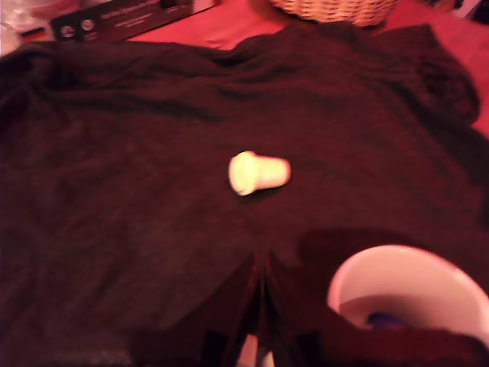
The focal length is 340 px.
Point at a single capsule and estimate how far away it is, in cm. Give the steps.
Position in the image: (258, 172)
Endpoints: (228, 177), (288, 162)
Apparent size = sqrt((288 - 228)^2 + (177 - 162)^2) = 62 px
Actual size ≈ 5.5 cm
Depth = focal length * actual size / apparent size = 340 * 5.5 / 62 = 30.2 cm
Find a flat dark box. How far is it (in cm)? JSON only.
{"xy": [122, 19], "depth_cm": 43.5}
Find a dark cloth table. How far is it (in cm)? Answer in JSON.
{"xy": [114, 191], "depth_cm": 29.2}
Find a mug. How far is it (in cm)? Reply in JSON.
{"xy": [409, 294], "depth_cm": 20.2}
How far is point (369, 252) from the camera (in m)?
0.186
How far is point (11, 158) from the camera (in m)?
0.301
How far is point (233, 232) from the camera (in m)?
0.275
